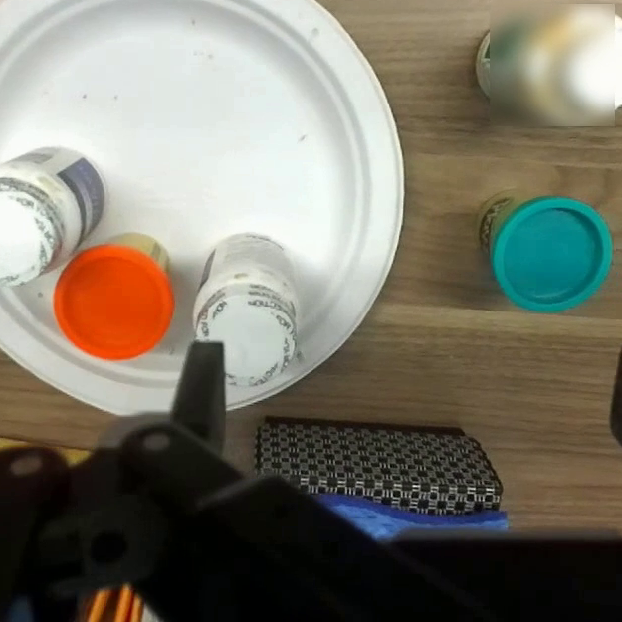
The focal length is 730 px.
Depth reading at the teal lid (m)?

~0.313 metres.

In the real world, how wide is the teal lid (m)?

~0.052 metres.

